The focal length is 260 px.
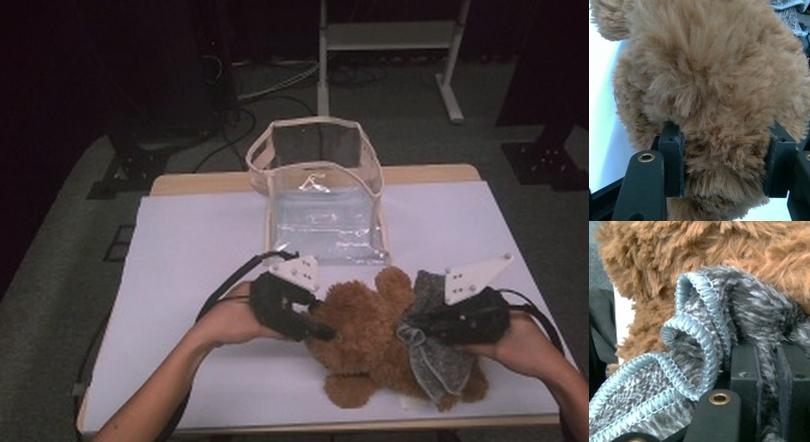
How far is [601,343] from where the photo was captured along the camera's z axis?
365 mm

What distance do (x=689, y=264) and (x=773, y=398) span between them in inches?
3.67

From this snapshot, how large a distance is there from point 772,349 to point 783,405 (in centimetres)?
2.4

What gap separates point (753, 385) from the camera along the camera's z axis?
2.92 inches

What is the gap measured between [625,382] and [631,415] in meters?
0.019

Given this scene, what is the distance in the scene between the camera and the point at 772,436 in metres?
0.081

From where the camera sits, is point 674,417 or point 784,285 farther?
point 784,285

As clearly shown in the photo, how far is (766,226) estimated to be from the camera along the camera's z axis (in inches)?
5.22

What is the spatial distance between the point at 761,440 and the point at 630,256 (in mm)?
131

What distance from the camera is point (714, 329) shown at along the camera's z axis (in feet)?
0.298

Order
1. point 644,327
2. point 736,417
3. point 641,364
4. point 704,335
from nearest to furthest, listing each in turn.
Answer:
point 736,417
point 704,335
point 641,364
point 644,327

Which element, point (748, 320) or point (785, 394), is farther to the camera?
point (748, 320)

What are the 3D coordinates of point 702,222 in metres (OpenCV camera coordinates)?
(0.002, -0.057, 0.139)

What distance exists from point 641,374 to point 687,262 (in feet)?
0.240

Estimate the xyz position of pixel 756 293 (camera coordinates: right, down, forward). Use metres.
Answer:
(0.022, -0.014, 0.099)

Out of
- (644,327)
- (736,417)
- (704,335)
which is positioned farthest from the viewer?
(644,327)

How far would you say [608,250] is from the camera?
0.562ft

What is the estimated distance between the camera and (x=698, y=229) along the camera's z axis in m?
0.140

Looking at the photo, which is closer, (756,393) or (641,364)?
(756,393)

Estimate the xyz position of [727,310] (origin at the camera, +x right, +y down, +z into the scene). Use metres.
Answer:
(0.011, -0.008, 0.097)

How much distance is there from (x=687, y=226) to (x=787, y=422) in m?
0.113

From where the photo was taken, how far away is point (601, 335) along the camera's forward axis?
378mm

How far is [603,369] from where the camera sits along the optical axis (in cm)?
35.1
